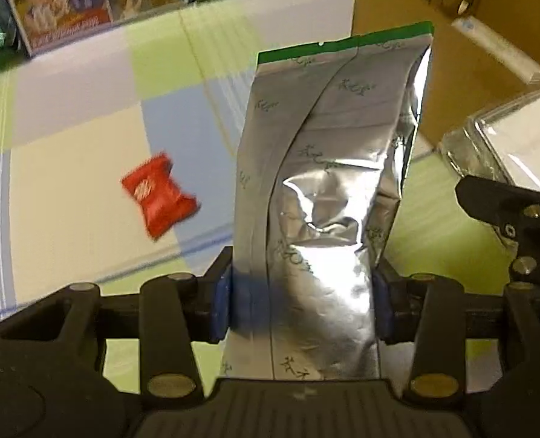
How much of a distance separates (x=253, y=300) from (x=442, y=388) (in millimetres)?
61

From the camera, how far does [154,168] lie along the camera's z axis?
0.37 metres

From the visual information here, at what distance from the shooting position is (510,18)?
0.44 meters

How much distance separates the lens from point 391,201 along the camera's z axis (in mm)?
116

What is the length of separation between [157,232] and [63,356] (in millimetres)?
281

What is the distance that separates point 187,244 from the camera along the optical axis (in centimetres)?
34.9

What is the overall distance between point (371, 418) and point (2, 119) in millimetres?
487

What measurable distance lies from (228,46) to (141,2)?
128 mm

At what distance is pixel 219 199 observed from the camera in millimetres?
370

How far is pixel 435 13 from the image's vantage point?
29.5cm

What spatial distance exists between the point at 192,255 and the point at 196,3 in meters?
0.34

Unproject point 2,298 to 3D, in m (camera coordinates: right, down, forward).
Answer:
(-0.218, 0.073, 0.320)

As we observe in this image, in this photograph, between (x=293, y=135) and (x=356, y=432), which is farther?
(x=293, y=135)

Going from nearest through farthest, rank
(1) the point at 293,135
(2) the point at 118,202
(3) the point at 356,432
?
(3) the point at 356,432 → (1) the point at 293,135 → (2) the point at 118,202

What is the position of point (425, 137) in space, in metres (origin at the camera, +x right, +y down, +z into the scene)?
(0.142, -0.073, 0.391)

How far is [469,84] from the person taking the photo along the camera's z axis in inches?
11.89

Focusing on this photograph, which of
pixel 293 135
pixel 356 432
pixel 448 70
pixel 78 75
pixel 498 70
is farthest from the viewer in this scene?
pixel 78 75

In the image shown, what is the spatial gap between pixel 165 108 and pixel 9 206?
179 mm

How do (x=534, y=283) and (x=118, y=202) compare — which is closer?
(x=534, y=283)

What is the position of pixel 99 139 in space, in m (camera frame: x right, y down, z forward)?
(-0.163, -0.071, 0.404)

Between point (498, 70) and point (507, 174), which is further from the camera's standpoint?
point (498, 70)

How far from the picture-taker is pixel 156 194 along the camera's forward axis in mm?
350

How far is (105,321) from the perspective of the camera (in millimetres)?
98
